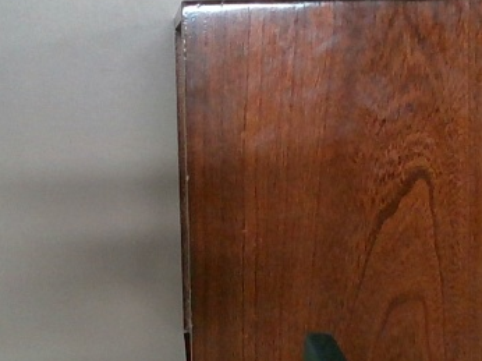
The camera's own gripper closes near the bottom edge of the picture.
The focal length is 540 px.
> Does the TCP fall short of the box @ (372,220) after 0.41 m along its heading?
No.
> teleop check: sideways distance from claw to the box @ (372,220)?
Right: 13.9 cm.
